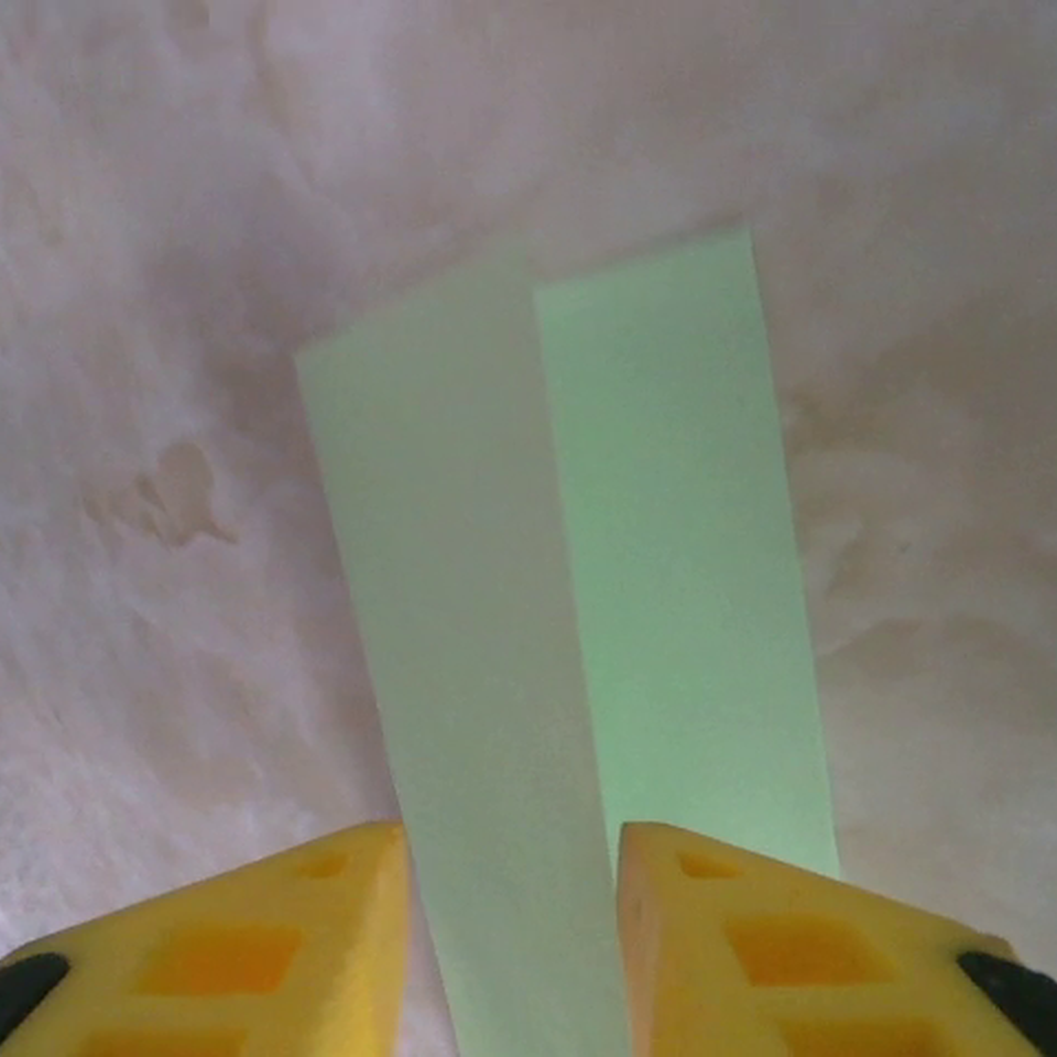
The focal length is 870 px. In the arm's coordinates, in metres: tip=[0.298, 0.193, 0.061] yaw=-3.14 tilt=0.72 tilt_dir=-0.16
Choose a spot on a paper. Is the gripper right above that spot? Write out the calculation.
Paper: pixel (688, 573)
Where the gripper would land: (728, 691)
Gap right in the image ≈ -0.007 m
Gap up in the image ≈ 0.017 m
Image right, in the arm's axes = (cos(yaw), sin(yaw)) = (cos(-3.14), sin(-3.14)) = (-1.000, -0.002)
Image up, in the arm's axes = (-sin(yaw), cos(yaw)) = (0.002, -1.000)
Move = gap right * image right + gap up * image up = -0.007 * (-1.000, -0.002) + 0.017 * (0.002, -1.000) = (0.007, -0.017) m
Goal = tip + move = (0.298, 0.193) + (0.007, -0.017) = (0.305, 0.176) m
Distance to move = sqrt(0.007^2 + (-0.017)^2) = 0.018 m
Lined up (within 0.02 m)? 0.018 < 0.02, so yes
